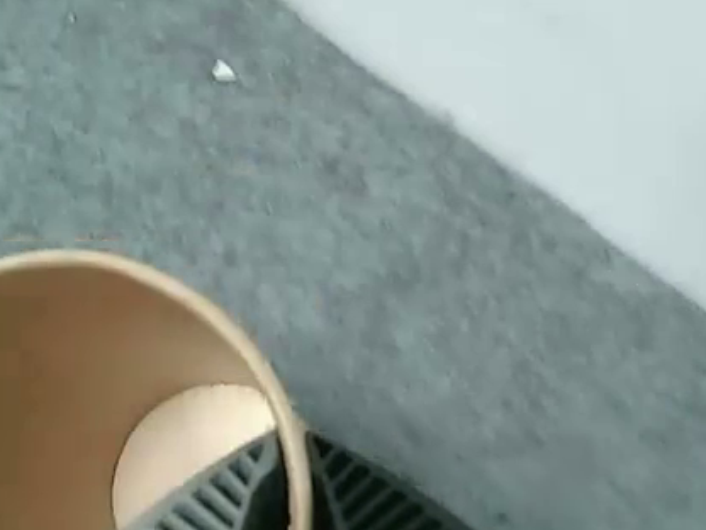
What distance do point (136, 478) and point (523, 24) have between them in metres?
0.194

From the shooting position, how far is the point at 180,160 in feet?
0.836

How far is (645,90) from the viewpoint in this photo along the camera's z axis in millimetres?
261

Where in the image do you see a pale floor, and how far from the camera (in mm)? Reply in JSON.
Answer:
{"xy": [645, 68], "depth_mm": 257}

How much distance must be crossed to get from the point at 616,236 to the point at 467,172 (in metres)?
0.058

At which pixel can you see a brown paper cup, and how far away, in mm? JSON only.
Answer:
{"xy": [17, 423], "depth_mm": 159}

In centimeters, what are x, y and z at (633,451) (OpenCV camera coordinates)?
(8.7, 5.8, 23.3)

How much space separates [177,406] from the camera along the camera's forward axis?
0.187 m

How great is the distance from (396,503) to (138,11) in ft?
0.760

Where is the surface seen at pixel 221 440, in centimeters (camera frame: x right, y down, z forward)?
(-3.2, 4.3, 18.3)

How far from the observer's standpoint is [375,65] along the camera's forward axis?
29.6 cm

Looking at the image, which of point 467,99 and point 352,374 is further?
point 467,99

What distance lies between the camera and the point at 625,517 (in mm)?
221

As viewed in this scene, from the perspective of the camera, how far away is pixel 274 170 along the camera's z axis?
260mm

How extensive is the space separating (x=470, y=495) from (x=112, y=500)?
0.321 ft

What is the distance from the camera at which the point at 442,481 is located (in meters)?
0.215

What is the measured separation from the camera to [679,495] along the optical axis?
0.228 metres
